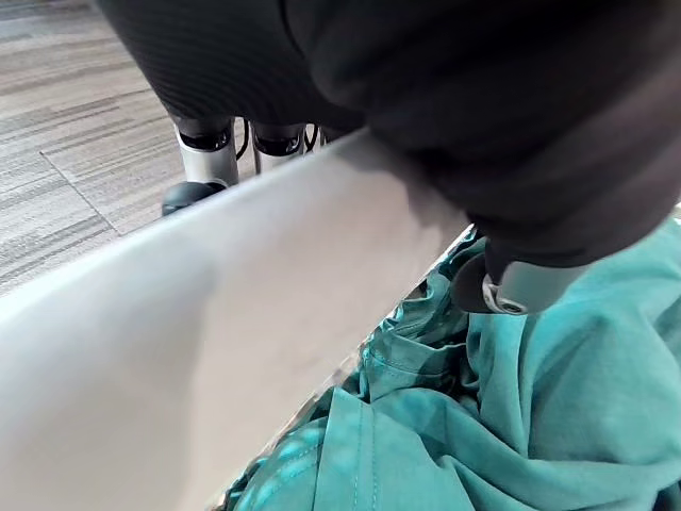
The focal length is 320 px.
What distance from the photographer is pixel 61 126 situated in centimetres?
72.8

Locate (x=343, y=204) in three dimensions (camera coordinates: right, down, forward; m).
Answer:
(-0.001, -0.010, 0.055)

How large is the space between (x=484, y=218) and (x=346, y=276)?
2.7cm

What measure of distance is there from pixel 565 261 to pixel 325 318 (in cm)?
4.5

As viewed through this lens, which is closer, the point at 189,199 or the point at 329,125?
the point at 329,125

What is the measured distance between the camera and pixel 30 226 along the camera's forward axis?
58.8cm

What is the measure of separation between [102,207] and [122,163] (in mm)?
130

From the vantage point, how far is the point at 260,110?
7.6cm

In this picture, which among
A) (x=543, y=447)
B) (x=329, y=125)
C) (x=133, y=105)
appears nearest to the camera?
(x=329, y=125)

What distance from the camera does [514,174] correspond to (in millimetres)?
45

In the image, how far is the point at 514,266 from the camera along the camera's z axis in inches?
2.60

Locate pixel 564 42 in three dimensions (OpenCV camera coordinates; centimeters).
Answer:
(2.2, -2.3, 3.2)

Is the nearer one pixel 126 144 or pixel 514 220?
pixel 514 220

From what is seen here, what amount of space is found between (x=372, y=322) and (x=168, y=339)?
0.139 ft

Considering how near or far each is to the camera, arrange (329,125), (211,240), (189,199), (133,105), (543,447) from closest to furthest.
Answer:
(211,240) < (329,125) < (189,199) < (543,447) < (133,105)

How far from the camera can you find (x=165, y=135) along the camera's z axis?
79.1 centimetres

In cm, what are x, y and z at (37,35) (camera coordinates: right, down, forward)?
(-84.5, -62.2, 84.7)

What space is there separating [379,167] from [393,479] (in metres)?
0.108

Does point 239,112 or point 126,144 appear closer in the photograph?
point 239,112

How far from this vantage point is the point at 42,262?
562mm

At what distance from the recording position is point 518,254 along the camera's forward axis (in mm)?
61

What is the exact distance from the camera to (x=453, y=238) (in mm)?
76

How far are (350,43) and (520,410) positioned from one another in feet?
0.428
